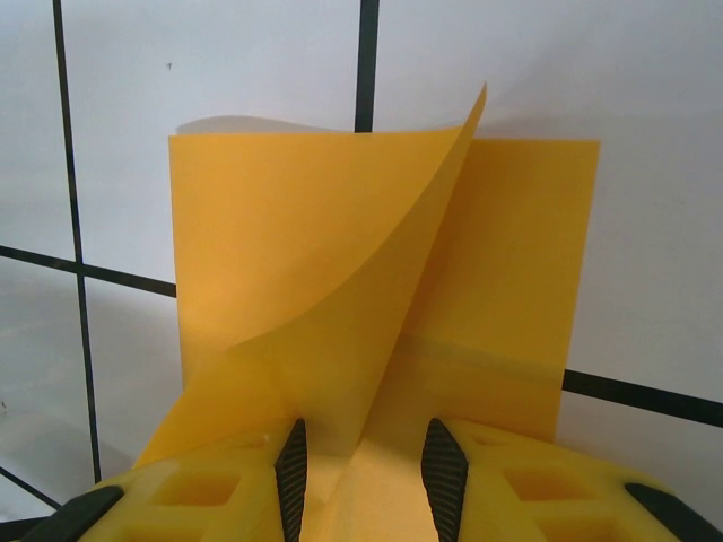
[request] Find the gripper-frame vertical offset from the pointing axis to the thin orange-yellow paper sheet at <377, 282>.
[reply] 3.1 centimetres up
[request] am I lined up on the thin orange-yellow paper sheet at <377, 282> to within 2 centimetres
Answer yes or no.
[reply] no
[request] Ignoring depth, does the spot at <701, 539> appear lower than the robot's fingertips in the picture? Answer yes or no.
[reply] yes
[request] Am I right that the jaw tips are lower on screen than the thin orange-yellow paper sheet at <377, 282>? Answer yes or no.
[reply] yes
